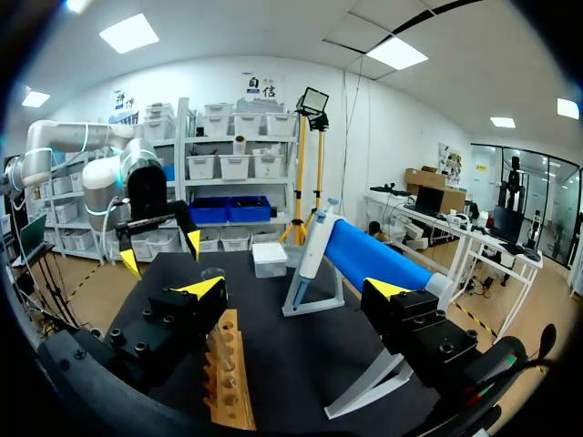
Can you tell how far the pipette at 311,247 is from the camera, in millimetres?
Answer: It's 316 mm away.
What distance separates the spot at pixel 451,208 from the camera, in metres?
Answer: Somewhere near 2.390 m.
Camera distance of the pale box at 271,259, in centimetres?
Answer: Roughly 58.6 cm from the viewpoint.
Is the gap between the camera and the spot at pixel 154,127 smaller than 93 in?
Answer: Yes
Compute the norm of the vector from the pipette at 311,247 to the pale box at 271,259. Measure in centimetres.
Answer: It's about 30.2 cm.
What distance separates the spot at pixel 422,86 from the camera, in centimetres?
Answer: I'd estimate 213.2 cm.
